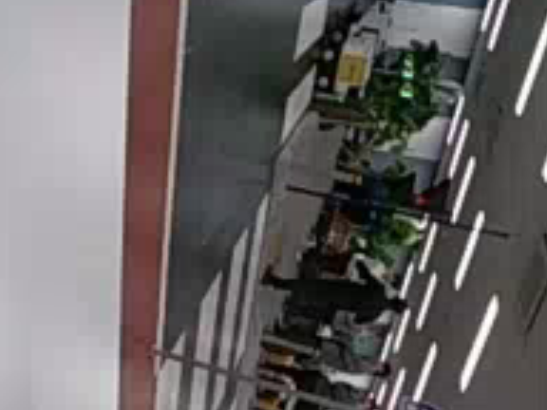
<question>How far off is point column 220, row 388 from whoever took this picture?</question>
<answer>Looks like 6.29 m.</answer>
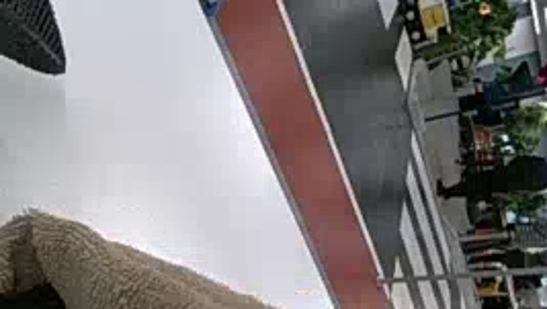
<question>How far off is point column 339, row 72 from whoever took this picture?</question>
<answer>Looks like 3.57 m.</answer>
